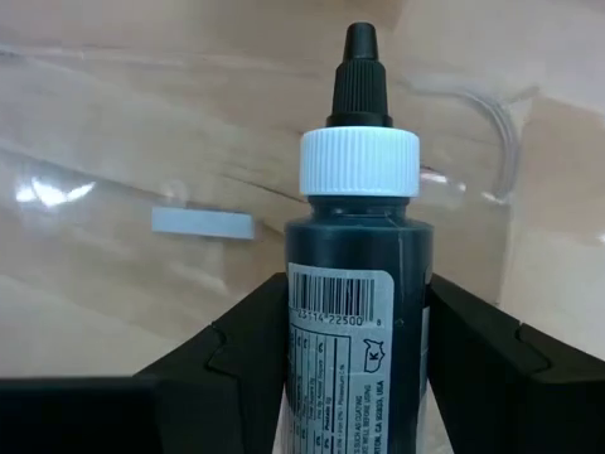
[request] Tell me which of the spot at pixel (204, 143) and the dark bottle at (359, 314) sits nearer to the lens.
[reply] The dark bottle at (359, 314)
[request] The spot at pixel (547, 33) is how far from the camera in meters?
[reply] 0.151 m
[request] What's the distance from my viewpoint to the spot at pixel (508, 88) in meters?
[reply] 0.155 m
[request] How far back from the lens is the spot at pixel (257, 172) in meters?
[reply] 0.164 m
[request] What distance separates the spot at pixel (431, 183) from the camera in meters?
[reply] 0.162 m
[request] The spot at pixel (398, 46) is how far from the camera in meters?
[reply] 0.159 m
[request] Tell me the distance between the camera and the spot at pixel (37, 78). Report lengths in meters.
[reply] 0.166 m
